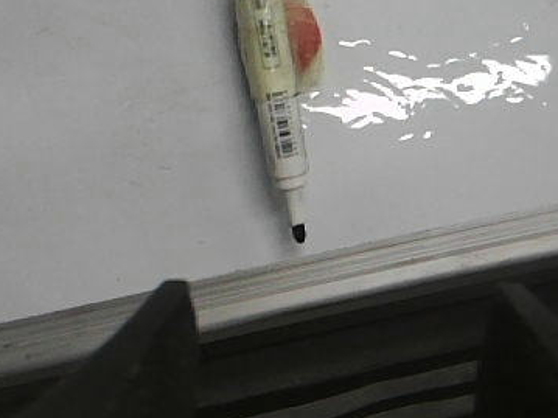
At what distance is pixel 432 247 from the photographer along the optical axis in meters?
0.298

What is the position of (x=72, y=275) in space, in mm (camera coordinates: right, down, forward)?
(-76, 24, 295)

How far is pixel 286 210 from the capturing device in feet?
0.960

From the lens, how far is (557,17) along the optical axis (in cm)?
28.2

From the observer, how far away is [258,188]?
291mm

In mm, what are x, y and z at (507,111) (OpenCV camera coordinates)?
(88, -37, 288)

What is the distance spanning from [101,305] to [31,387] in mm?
47

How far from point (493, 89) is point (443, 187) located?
0.042 metres

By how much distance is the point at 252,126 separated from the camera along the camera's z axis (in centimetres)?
28.7

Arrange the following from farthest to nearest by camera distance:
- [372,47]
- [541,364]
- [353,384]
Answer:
[353,384], [372,47], [541,364]

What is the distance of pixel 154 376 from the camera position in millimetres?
95

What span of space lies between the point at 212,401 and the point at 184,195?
0.160 m

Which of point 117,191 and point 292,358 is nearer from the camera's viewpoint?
point 117,191

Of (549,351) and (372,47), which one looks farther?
(372,47)

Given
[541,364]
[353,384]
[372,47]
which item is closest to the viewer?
[541,364]

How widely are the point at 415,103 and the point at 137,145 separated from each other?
10.5 cm

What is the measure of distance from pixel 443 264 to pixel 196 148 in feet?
0.344

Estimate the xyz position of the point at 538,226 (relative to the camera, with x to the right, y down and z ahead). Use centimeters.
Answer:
(10.2, 0.7, 29.8)

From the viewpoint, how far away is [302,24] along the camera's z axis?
0.870 ft

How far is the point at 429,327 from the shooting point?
40.6 cm

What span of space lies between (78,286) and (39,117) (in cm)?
6.4

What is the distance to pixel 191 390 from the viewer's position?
116 mm
